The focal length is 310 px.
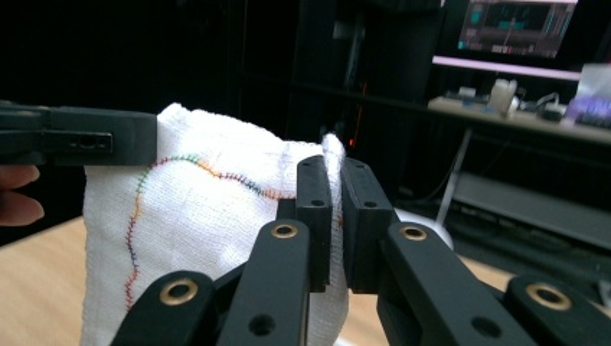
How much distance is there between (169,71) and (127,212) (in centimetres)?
130.3

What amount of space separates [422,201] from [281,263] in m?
2.102

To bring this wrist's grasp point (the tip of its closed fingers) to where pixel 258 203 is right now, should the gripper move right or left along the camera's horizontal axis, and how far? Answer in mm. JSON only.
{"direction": "left", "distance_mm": 26}

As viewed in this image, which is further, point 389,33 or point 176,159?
point 389,33

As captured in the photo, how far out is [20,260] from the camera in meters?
0.400

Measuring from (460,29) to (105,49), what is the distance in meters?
1.441

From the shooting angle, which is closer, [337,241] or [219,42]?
[337,241]

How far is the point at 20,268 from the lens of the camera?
386 mm

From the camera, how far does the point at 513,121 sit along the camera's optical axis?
995 mm

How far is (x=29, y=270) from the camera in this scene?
1.265 ft

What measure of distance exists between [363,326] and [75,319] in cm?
31.0

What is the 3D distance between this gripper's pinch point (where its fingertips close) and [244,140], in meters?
0.057

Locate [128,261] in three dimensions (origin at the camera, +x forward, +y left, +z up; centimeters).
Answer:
(13.9, 7.9, -4.0)

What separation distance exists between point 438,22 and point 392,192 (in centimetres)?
84.7

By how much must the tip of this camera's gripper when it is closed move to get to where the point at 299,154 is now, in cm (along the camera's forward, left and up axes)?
(1.5, 1.1, 1.4)

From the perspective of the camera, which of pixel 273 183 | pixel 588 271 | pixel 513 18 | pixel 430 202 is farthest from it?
pixel 430 202

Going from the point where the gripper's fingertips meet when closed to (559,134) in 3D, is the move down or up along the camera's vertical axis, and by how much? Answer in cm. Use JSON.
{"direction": "up", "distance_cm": 11.5}

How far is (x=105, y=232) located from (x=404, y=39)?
69.09 inches

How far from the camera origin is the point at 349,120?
2.084 m

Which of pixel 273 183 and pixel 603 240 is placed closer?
pixel 273 183

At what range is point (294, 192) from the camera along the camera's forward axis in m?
0.113

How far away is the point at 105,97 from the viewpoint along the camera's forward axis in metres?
1.123

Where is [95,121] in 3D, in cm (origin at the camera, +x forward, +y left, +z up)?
(13.2, 8.9, 2.2)

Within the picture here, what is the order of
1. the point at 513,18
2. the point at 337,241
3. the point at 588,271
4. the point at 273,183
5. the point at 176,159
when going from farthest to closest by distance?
the point at 588,271
the point at 513,18
the point at 176,159
the point at 273,183
the point at 337,241

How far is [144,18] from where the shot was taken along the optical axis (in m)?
1.148

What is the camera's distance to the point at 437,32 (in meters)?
1.406

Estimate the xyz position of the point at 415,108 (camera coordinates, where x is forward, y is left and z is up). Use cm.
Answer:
(105.6, -37.4, 21.5)
